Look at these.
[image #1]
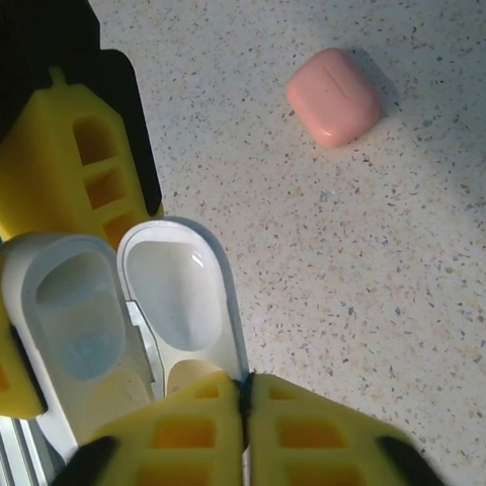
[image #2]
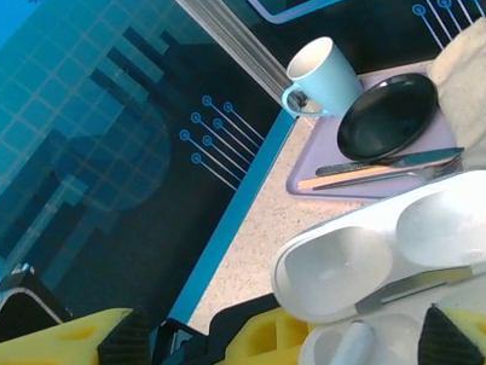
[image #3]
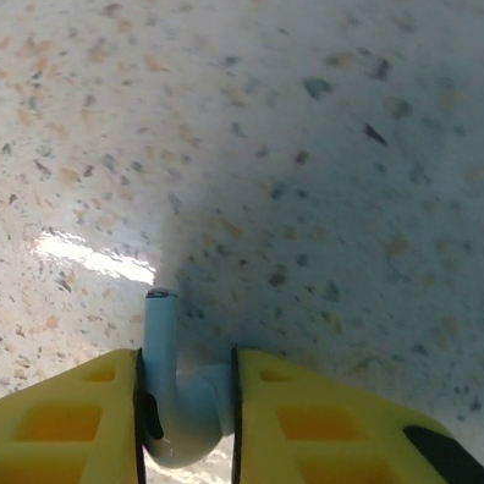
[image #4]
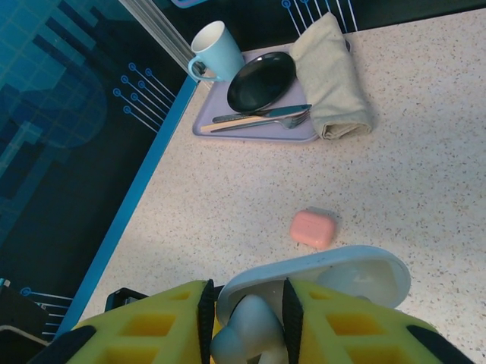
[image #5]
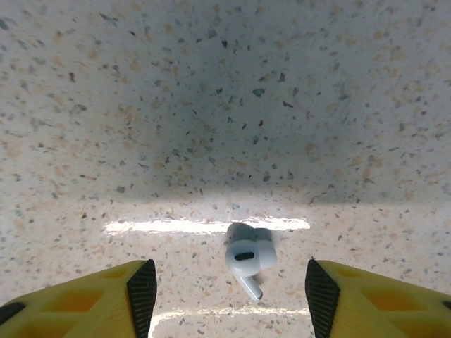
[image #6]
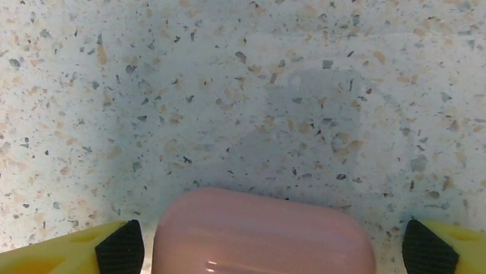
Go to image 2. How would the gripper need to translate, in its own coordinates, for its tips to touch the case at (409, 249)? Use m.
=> 0.027 meters right, 0.008 meters up and 0.016 meters forward, relative to the hand.
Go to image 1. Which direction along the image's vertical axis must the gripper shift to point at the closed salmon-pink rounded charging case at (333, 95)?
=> It has to go up to point at the closed salmon-pink rounded charging case at (333, 95).
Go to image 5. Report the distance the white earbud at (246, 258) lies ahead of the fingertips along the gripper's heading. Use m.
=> Roughly 0.020 meters ahead of the tips.
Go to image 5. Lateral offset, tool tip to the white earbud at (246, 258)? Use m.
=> Estimate: 0.007 meters right.
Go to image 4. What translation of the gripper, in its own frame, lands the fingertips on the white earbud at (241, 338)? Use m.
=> I'd say 0.002 meters left, 0.010 meters down and 0.008 meters back.
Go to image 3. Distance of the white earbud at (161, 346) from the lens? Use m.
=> Roughly 0.084 meters.
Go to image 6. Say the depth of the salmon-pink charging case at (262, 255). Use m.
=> 0.079 meters or so.
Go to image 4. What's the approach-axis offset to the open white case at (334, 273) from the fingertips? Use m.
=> 0.016 meters forward.
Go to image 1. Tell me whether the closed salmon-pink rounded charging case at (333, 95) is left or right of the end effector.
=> Looks like right.
